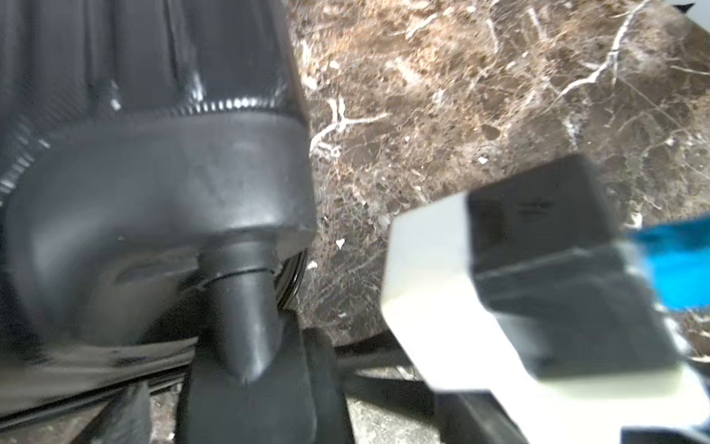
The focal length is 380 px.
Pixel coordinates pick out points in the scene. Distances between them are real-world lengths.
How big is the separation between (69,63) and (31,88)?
0.036 ft

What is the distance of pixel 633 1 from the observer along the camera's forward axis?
464 mm

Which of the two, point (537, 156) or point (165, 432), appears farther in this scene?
point (537, 156)

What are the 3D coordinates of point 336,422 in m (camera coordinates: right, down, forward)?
(-0.005, 0.043, 0.095)

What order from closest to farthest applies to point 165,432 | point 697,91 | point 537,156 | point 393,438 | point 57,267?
point 57,267
point 165,432
point 393,438
point 537,156
point 697,91

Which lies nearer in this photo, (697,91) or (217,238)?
(217,238)

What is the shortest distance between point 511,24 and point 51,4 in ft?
1.428

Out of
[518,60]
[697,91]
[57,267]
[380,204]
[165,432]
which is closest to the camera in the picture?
[57,267]

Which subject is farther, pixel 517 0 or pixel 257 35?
pixel 517 0

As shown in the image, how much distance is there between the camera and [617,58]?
17.06 inches

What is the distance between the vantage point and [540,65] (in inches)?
16.13

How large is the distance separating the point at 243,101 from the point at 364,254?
0.744 feet

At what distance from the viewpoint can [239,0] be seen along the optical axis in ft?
0.332

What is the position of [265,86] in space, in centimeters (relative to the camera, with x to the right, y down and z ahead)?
(-2.3, -3.3, 9.5)

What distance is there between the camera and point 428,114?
1.192 ft

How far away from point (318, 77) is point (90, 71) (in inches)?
11.16

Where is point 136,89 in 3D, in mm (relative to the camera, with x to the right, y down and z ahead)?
(-53, -30, 84)

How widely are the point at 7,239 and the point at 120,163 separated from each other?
0.030 metres

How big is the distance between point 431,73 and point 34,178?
1.172ft

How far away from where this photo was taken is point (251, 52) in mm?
96

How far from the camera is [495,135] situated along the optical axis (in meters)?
0.372

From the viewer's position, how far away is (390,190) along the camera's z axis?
0.331m

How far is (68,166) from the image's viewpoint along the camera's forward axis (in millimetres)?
78
